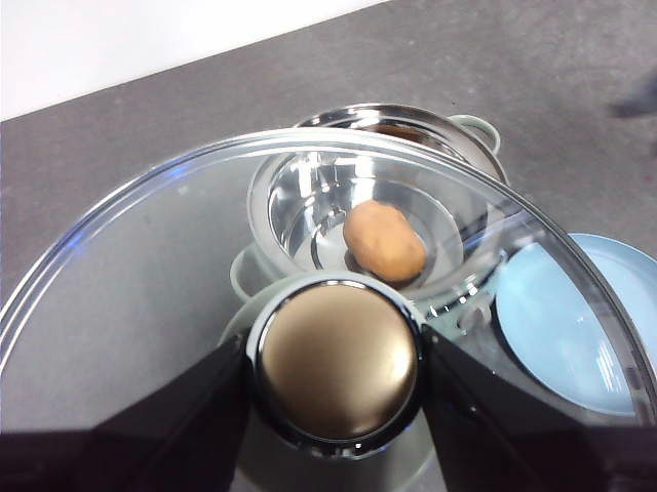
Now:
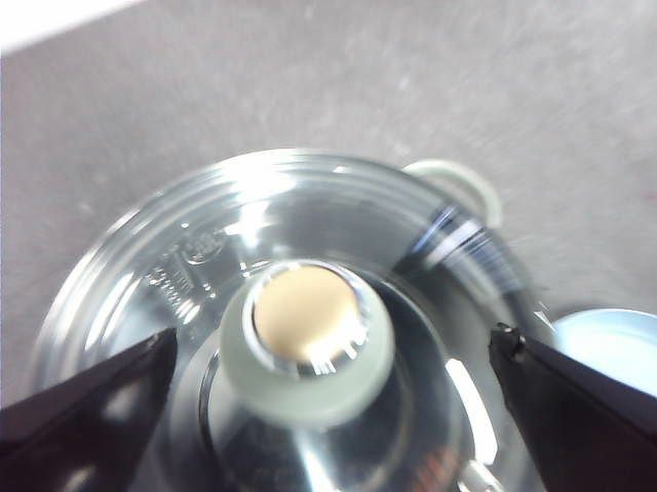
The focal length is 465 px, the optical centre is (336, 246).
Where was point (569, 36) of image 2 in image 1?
[608, 68]
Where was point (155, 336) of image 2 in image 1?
on the gripper
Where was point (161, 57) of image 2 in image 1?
[309, 65]
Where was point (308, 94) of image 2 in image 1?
[403, 93]
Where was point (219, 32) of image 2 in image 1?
[348, 52]
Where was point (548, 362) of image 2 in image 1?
on the gripper
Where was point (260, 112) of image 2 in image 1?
[368, 101]
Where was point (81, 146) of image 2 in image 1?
[255, 112]
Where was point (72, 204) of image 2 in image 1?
hidden
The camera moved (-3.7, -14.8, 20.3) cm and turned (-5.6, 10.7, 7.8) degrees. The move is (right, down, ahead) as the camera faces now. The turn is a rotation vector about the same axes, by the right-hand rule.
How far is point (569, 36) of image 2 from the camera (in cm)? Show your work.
In image 1: (608, 68)
Lens distortion: small
Corrected for the turn = (608, 68) rotated by (5.6, -10.7, -7.8) degrees = (483, 2)
Parallax in x = 483 - 569 = -86 px
Pixels from centre = 483 - 336 = 147 px
Depth = (focal length · move right - pixels from centre · move ahead) / parallax = (465 · (-3.7) - 147 · 20.3) / (-86) = (-1720.5 - 2984.1) / (-86) = -4704.6 / (-86) = 54.7 cm
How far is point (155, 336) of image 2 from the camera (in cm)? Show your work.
In image 1: it moves with the camera, so can't triangulate
Estimated depth ≈ 12.3 cm
